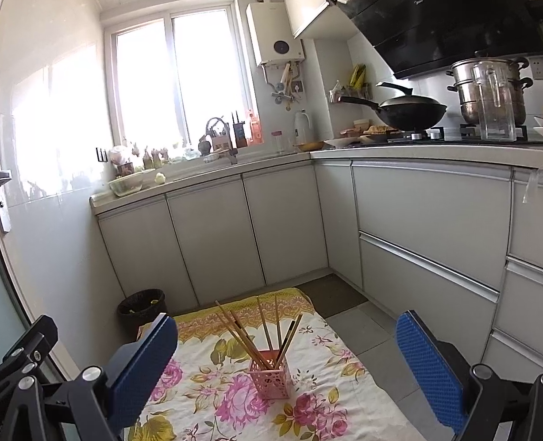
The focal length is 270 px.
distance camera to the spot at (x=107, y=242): 126 cm
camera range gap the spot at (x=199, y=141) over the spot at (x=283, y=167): 43 cm
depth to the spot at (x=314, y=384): 54 cm
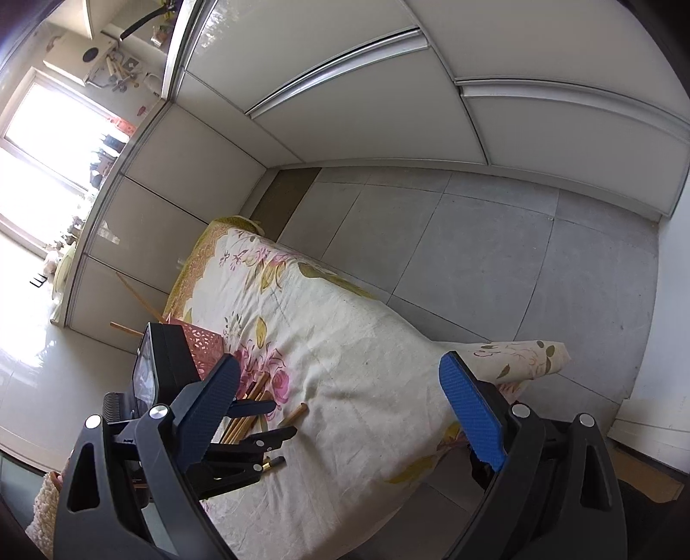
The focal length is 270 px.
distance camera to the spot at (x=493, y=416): 7 cm
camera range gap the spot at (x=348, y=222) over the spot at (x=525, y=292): 40 cm
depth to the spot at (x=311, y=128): 70 cm
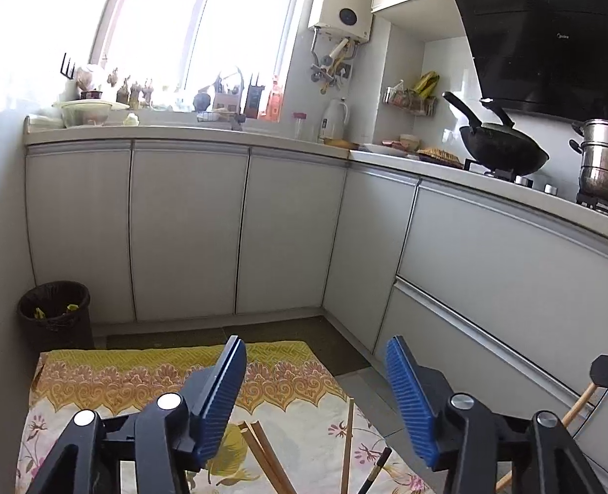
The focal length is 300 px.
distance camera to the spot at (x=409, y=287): 91 cm
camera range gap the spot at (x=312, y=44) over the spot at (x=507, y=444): 136 cm
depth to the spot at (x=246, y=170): 102 cm
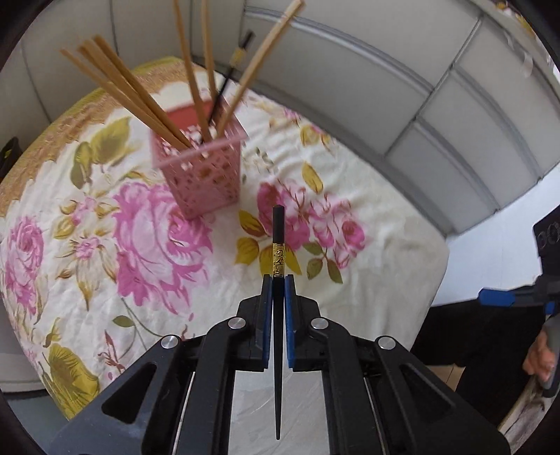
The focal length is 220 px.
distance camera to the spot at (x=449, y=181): 56 cm
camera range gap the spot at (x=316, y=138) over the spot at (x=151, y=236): 10 cm
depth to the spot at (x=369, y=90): 55 cm
